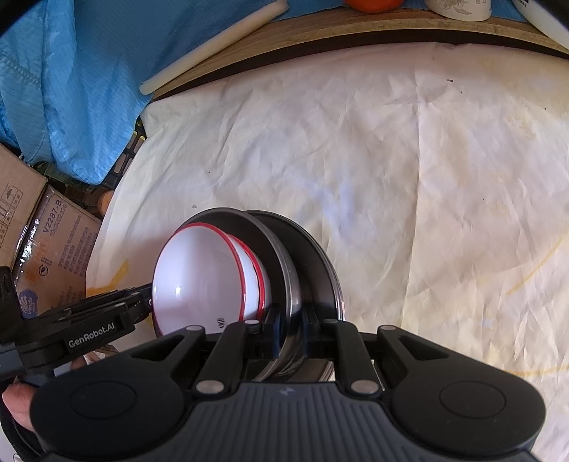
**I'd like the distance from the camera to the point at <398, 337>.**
about 8.1 centimeters

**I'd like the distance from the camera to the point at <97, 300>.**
about 17.5 centimeters

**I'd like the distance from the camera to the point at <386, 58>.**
about 20.4 centimeters

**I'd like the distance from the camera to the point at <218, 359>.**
about 6.7 centimeters

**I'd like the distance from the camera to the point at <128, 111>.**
about 29.7 centimeters

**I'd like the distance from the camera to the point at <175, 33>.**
about 23.9 centimeters

